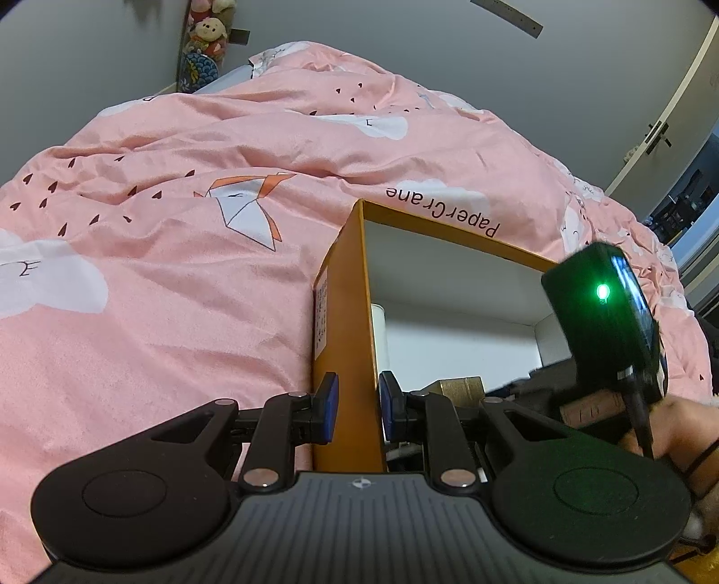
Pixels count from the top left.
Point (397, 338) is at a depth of 30.6cm.
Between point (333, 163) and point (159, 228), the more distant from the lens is point (333, 163).
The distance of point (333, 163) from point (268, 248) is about 18.2cm.
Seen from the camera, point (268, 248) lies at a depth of 26.3cm.
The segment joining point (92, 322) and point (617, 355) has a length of 27.9cm.
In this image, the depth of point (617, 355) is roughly 11.7cm.
